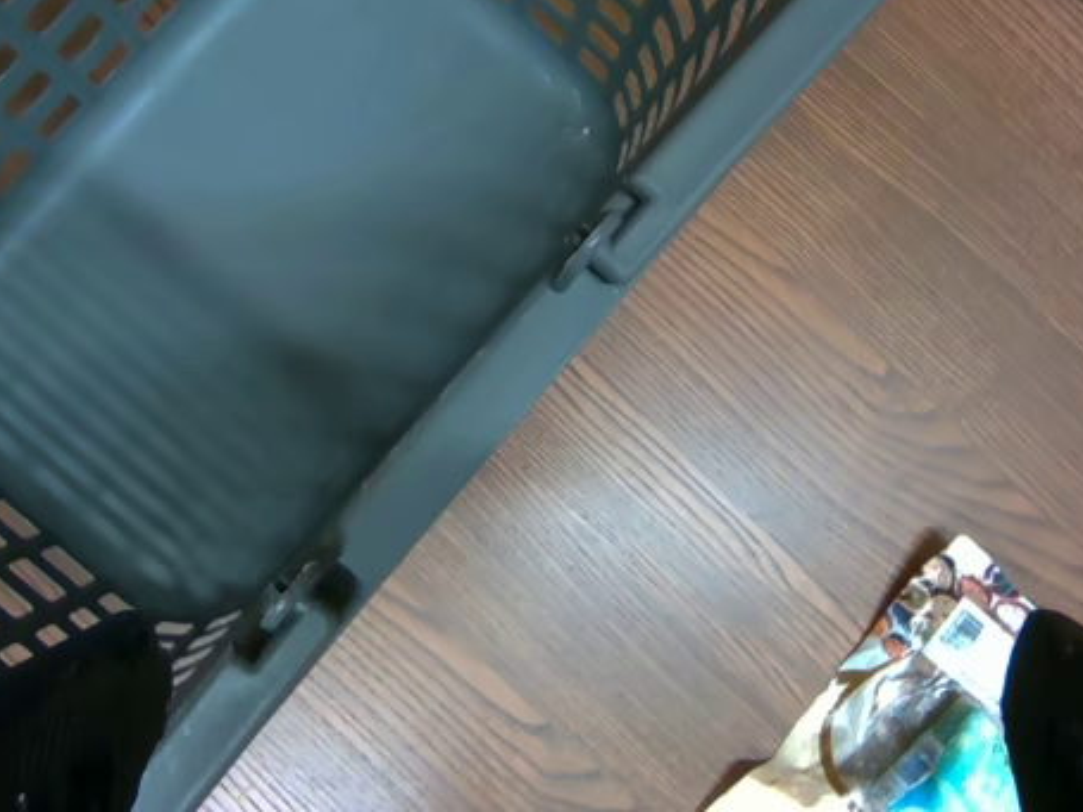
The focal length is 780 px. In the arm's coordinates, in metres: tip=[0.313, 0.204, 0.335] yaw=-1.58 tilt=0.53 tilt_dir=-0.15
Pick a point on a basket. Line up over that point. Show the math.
Basket: pixel (234, 208)
Spot straight below the gripper: (493, 488)
Error right in the picture ≈ -0.136 m
Error up in the picture ≈ 0.145 m
Picture right, in the arm's axes = (cos(yaw), sin(yaw)) = (cos(-1.58), sin(-1.58)) = (-0.009, -1.000)
Picture up, in the arm's axes = (-sin(yaw), cos(yaw)) = (1.000, -0.009)
Move = error right * picture right + error up * picture up = -0.136 * (-0.009, -1.000) + 0.145 * (1.000, -0.009) = (0.146, 0.135) m
Target = tip + move = (0.313, 0.204) + (0.146, 0.135) = (0.459, 0.339) m
Length of the move = sqrt(0.146^2 + 0.135^2) = 0.199 m
Lined up already (within 0.02 m)? 0.199 >= 0.02, so no
